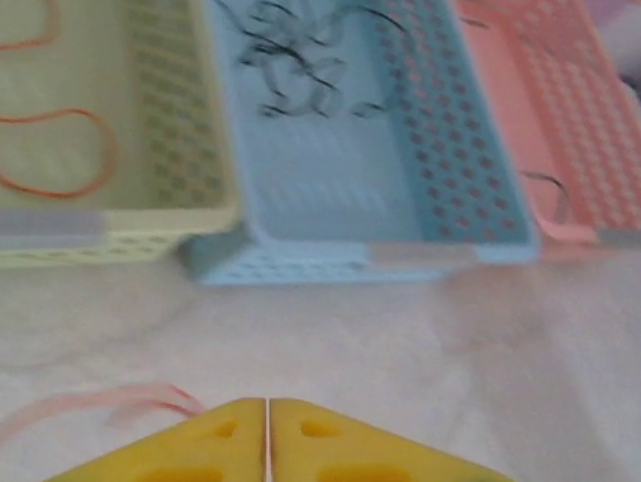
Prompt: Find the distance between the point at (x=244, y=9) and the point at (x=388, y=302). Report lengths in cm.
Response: 23.4 centimeters.

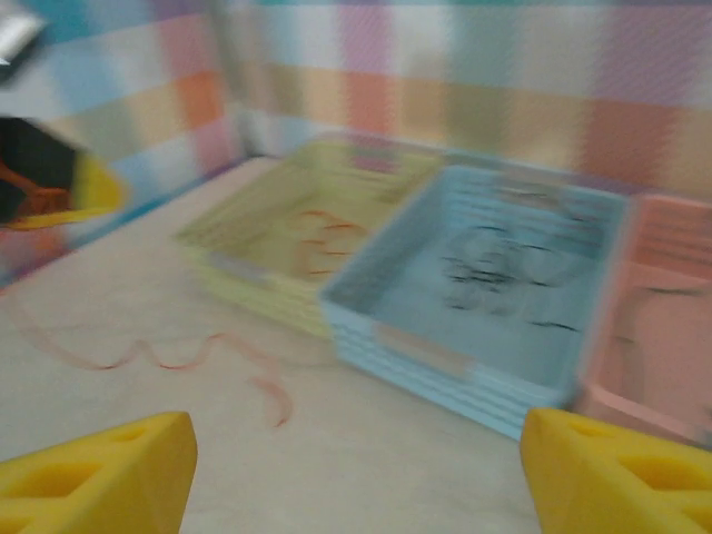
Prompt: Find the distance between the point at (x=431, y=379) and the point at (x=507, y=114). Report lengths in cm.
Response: 36.0 centimeters.

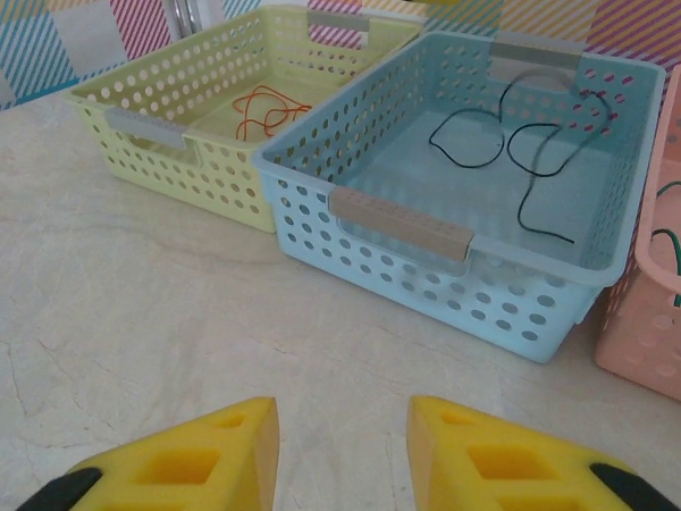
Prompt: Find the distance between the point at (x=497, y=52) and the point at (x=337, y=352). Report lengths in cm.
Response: 33.0 centimeters.

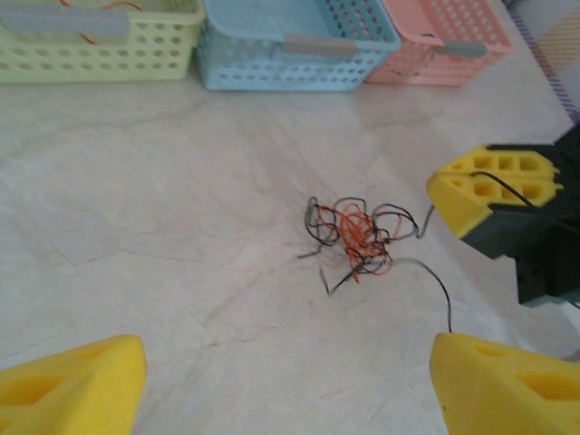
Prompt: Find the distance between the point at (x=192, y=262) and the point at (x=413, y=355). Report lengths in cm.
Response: 21.8 centimeters.

